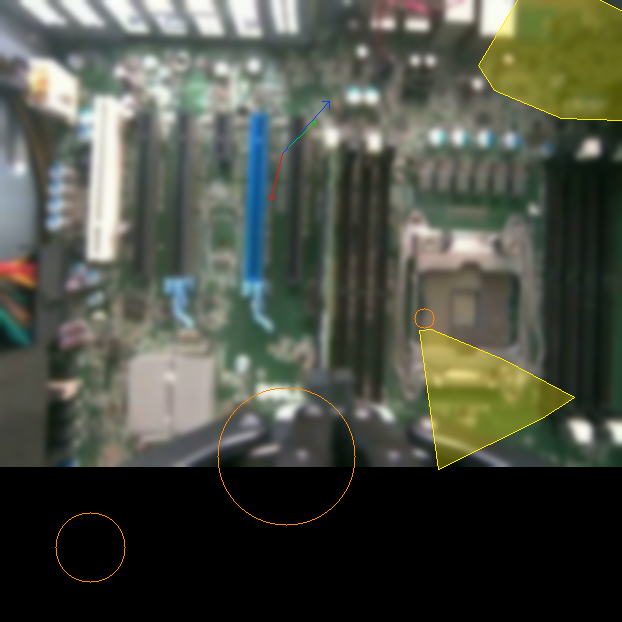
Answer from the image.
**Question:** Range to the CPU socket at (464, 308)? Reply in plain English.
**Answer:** The distance between the lens and the CPU socket at (464, 308) is 0.213m.

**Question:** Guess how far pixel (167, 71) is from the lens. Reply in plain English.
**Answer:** The z-distance from the camera to pixel (167, 71) is 0.217m.

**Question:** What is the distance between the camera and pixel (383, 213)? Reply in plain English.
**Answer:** The estimated depth of pixel (383, 213) from the camera is 0.214m.

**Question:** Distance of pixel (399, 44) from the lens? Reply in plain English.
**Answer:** Looking through the camera, pixel (399, 44) is about 0.216m away.

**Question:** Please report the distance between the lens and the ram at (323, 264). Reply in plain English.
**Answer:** The ram at (323, 264) has a depth from the camera of 0.212m.

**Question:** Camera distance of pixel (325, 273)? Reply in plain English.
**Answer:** Pixel (325, 273) has a depth from the camera of 0.211m.

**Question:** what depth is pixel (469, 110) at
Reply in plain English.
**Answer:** Pixel (469, 110) lies at roughly 0.217m from the camera.

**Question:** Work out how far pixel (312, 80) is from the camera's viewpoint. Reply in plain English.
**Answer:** From where the picture was taken, pixel (312, 80) is about 0.217m away.

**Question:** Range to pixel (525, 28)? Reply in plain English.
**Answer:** Measured from the camera, pixel (525, 28) is 0.212m away.

